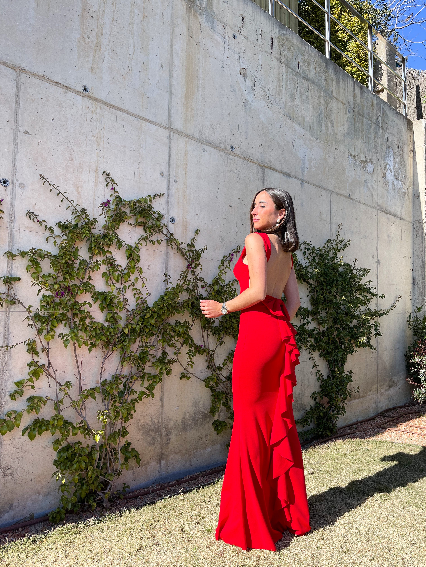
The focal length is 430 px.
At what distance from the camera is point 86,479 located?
8.62 feet

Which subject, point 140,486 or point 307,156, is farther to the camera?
point 307,156

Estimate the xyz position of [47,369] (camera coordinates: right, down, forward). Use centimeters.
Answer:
(-98, 51, 254)

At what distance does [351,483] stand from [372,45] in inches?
291

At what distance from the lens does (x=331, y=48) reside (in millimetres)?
9258

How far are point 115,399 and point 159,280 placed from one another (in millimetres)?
896

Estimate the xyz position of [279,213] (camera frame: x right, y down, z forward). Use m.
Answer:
(0.39, -0.40, 2.49)

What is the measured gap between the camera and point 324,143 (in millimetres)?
5070

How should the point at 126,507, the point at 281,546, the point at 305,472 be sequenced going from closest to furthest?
the point at 281,546
the point at 126,507
the point at 305,472

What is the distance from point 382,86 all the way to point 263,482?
22.2ft

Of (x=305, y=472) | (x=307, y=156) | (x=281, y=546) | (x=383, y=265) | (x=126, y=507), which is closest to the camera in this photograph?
(x=281, y=546)

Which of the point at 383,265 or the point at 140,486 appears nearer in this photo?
the point at 140,486

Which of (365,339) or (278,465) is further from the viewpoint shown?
(365,339)

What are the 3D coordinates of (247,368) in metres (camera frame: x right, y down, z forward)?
(0.19, 0.46, 2.32)

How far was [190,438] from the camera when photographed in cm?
336

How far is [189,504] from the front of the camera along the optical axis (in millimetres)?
2762

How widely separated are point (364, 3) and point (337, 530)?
11.2 meters

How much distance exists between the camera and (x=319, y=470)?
346cm

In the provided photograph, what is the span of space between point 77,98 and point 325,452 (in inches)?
141

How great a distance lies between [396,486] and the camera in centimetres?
315

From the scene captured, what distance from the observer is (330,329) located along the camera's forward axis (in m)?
4.84

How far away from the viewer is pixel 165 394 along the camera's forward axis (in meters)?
3.18

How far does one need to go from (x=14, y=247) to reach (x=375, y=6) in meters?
11.3
